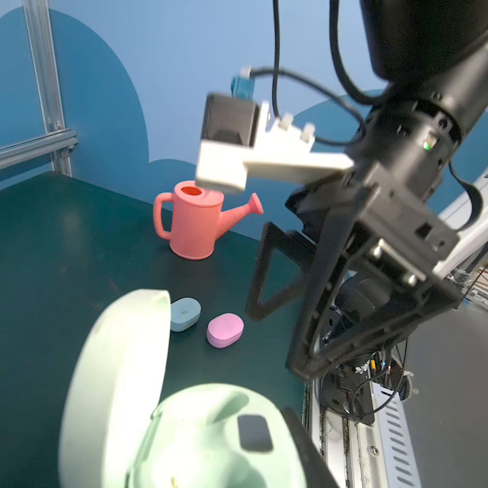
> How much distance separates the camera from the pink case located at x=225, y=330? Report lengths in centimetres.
40 centimetres
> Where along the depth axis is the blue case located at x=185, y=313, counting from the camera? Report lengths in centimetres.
40 centimetres
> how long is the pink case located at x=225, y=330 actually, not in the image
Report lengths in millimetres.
60 millimetres
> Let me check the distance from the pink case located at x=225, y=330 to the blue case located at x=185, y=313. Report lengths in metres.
0.06 metres
